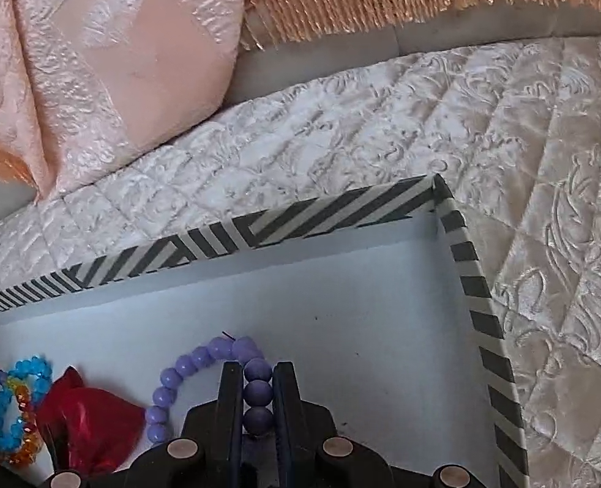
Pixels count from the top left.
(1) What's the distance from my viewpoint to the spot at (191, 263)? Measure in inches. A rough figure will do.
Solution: 6 in.
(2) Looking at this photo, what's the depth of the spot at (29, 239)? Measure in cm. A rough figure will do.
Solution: 27 cm.
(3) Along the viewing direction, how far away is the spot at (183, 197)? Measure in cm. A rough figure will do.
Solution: 22 cm.
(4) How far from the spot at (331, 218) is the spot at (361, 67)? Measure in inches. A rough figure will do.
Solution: 6 in.
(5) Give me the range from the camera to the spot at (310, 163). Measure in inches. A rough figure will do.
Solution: 8 in.
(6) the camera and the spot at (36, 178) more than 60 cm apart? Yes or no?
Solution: No.
